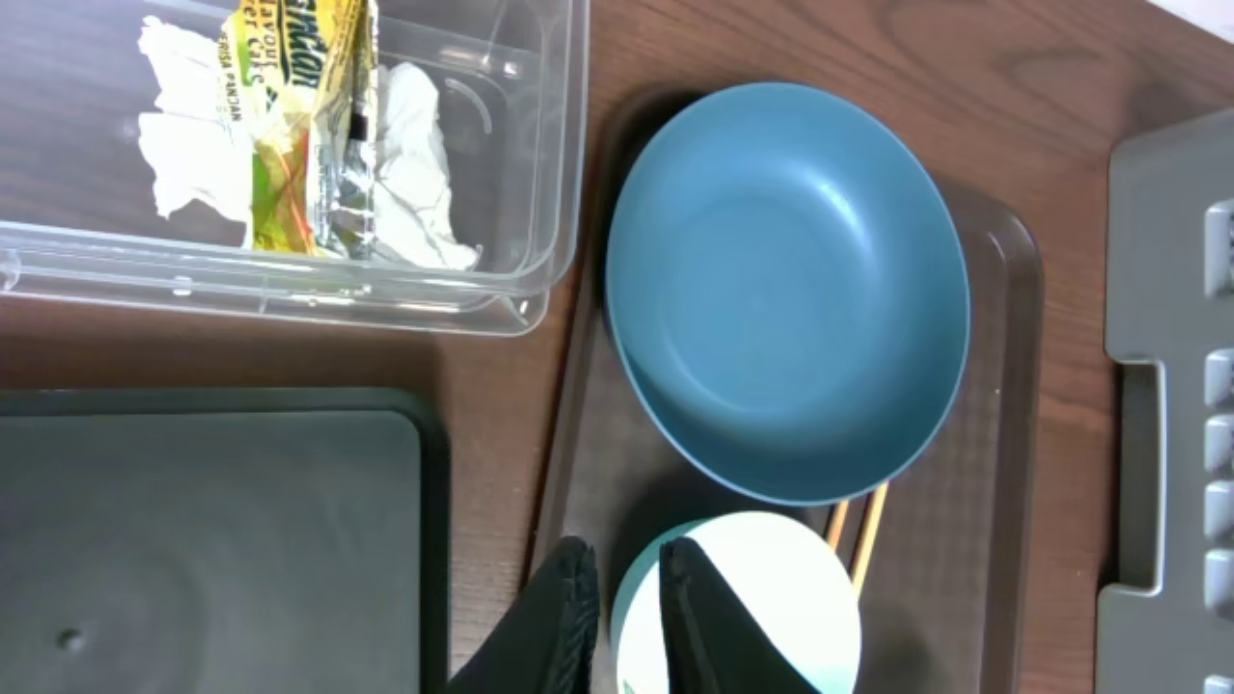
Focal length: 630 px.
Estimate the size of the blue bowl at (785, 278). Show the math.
Actual span ~ 20.1 cm
Edge pixels: (721, 93), (854, 494)
Span in the image = sqrt((854 - 721)**2 + (494 - 93)**2) = 422 px
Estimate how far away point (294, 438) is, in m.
0.26
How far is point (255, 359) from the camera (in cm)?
26.0
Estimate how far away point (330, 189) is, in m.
0.24
